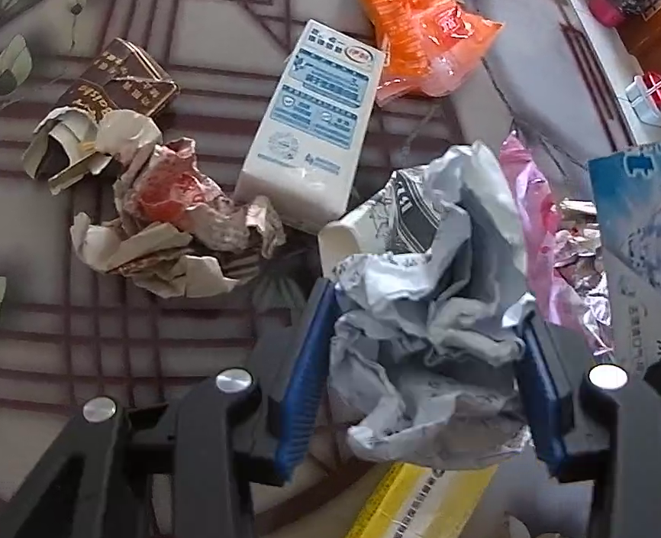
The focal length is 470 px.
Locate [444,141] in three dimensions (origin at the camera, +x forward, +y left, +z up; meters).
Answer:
(0.297, -0.075, 0.084)

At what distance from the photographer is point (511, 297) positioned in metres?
0.09

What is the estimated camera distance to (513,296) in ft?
0.29

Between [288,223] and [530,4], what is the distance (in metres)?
0.37

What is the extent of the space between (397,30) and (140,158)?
18.7 cm

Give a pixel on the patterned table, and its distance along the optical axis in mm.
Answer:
(46, 341), 187 mm

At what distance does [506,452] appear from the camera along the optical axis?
0.349 feet

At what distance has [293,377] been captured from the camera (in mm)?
88

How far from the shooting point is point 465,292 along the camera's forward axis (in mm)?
91

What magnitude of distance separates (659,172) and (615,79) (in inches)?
88.81

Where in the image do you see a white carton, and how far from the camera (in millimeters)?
(313,120), 222 millimeters

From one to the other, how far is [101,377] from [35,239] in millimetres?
71

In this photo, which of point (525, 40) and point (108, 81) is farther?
point (525, 40)

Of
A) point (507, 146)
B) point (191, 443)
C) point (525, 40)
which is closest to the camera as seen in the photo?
point (191, 443)

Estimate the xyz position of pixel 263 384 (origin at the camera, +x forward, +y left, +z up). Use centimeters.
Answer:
(8.8, 1.3, -2.2)

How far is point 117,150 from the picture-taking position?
0.570 ft

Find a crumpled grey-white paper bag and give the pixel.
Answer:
(435, 296)

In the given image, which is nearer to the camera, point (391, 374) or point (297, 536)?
point (391, 374)

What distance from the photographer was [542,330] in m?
0.09

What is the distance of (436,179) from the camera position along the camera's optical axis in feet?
0.30

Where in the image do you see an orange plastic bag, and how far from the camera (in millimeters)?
[420,21], 271 millimeters
